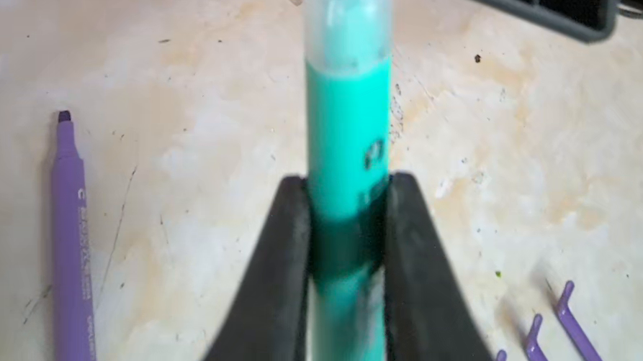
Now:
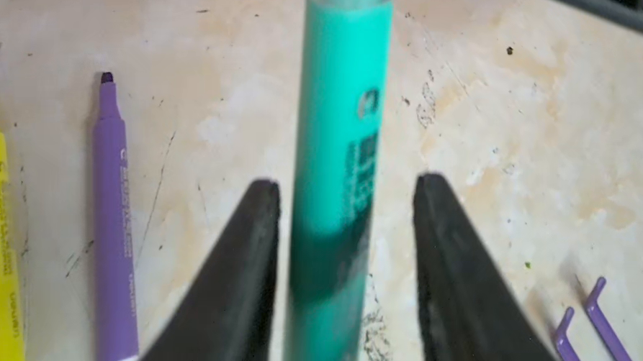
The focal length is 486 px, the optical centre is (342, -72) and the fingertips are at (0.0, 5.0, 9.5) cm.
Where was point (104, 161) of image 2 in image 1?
[61, 202]
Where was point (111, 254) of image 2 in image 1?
[69, 298]
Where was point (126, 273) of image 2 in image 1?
[85, 316]
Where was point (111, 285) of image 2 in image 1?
[69, 330]
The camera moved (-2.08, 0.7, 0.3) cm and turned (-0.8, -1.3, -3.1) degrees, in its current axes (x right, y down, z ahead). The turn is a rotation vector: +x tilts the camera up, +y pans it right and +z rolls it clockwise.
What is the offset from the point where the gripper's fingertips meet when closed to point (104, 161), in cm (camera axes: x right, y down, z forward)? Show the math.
Same point in image 1: (61, 202)
Lens distortion: small
With the camera's turn undone = (61, 202) rotated by (0.8, 1.3, 3.1) degrees = (64, 175)
Parallax in x = 64 - 104 = -40 px
Pixels from centre = 64 - 342 = -278 px
Depth = (focal length * move right - pixels from centre * move ahead) / parallax = (486 * (-2.08) - (-278) * 0.3) / (-40) = (-1010.88 - (-83.4)) / (-40) = -927.48 / (-40) = 23.2 cm
Right of the camera ~ -11.4 cm
Down from the camera ~ 10.4 cm
From the fingertips = (right, down, depth) - fingertips = (-11.4, 10.4, 23.2) - (0.0, 5.0, 9.5) = (-11.4, 5.4, 13.7) cm
Is that point where the fingertips would close? no
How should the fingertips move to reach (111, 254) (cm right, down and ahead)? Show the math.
Same point in image 1: (69, 298)
Lens distortion: small
With the camera's turn undone = (69, 298) rotated by (0.8, 1.3, 3.1) degrees = (67, 268)
Parallax in x = 67 - 111 = -44 px
Pixels from centre = 67 - 342 = -275 px
Depth = (focal length * move right - pixels from centre * move ahead) / parallax = (486 * (-2.08) - (-275) * 0.3) / (-44) = (-1010.88 - (-82.5)) / (-44) = -928.38 / (-44) = 21.1 cm
Right of the camera ~ -10.1 cm
Down from the camera ~ 13.3 cm
From the fingertips = (right, down, depth) - fingertips = (-10.1, 13.3, 21.1) - (0.0, 5.0, 9.5) = (-10.1, 8.3, 11.6) cm
Is that point where the fingertips would close? no
